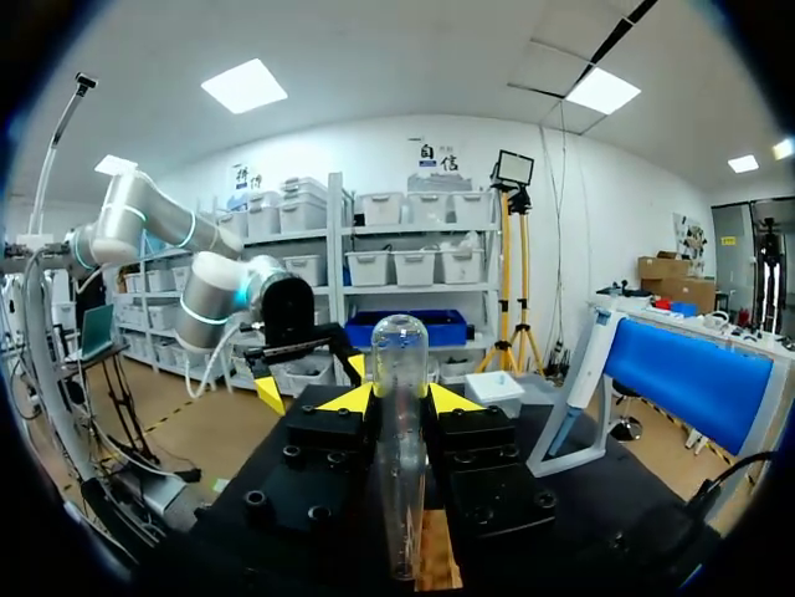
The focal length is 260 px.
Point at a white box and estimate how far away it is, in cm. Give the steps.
Pixel: (365, 264)
Endpoints: (349, 268), (386, 268)
Apparent size = 386 - 349 = 37 px
Actual size ≈ 25.5 cm
Depth = focal length × actual size / apparent size = 260 × 25.5 / 37 = 179.2 cm
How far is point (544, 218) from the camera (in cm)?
224.7
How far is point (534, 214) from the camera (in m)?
2.249
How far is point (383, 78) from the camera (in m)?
1.650
